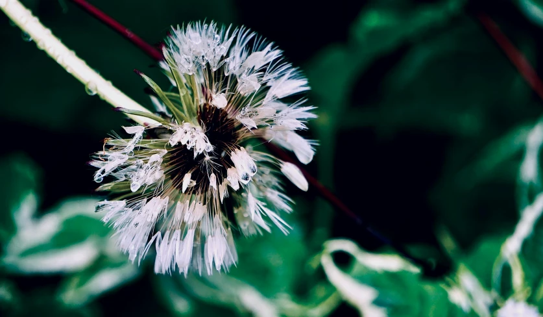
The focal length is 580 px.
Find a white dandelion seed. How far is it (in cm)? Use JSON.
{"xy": [207, 151], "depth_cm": 8.0}
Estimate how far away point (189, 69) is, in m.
0.08
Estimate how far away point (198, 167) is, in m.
0.08
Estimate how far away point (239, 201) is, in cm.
8.6
